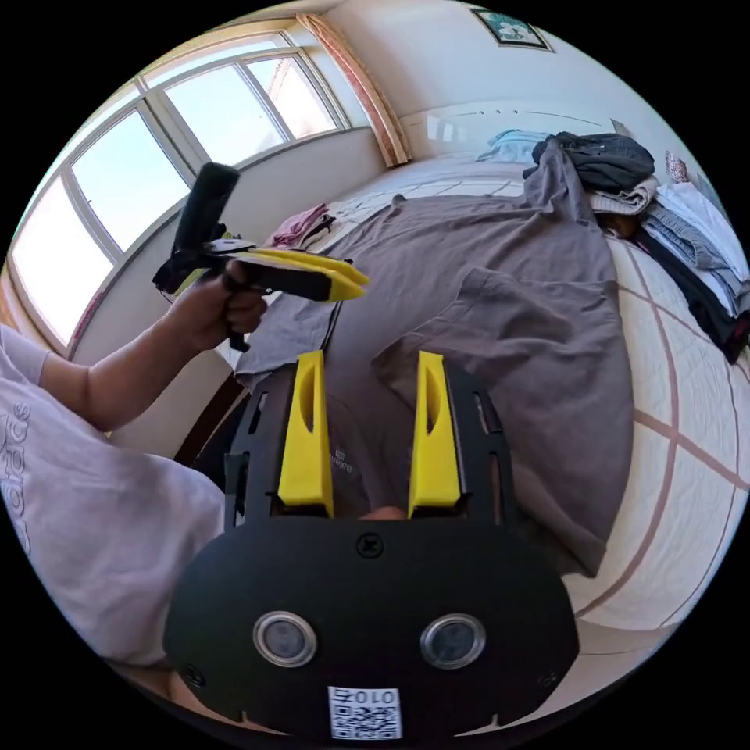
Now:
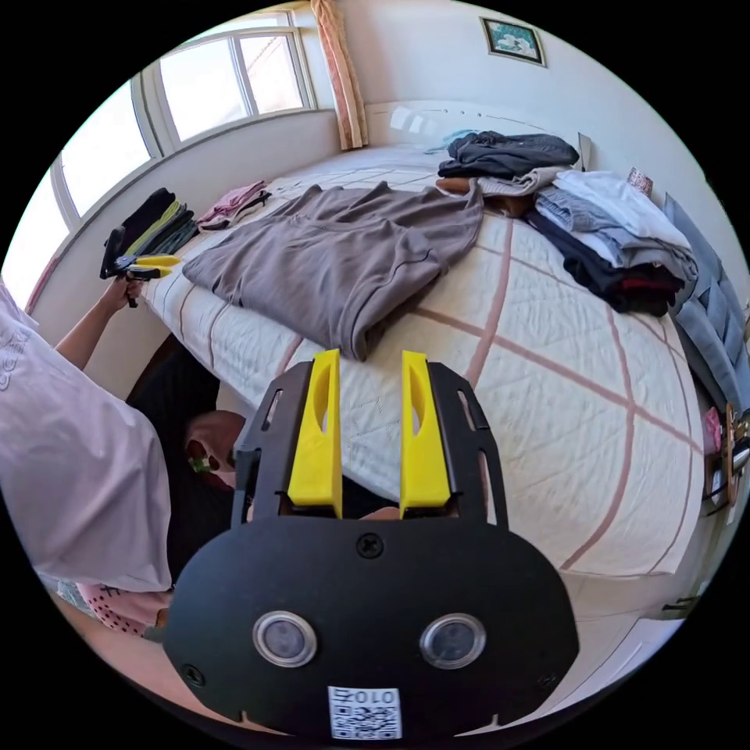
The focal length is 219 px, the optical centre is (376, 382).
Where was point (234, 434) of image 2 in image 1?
hidden
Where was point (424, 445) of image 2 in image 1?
moved
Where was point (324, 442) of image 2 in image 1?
moved
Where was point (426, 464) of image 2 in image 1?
moved
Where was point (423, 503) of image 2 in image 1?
on the gripper
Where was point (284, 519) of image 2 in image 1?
on the gripper
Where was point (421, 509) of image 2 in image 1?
on the gripper
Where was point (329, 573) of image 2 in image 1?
on the gripper
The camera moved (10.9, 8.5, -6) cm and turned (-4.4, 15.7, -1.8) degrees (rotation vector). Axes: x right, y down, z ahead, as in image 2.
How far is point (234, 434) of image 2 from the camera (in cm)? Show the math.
In image 1: hidden, so can't triangulate
Depth ≈ 52.8 cm
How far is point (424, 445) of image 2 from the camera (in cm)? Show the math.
In image 1: it moved, so can't triangulate
Depth ≈ 7.3 cm
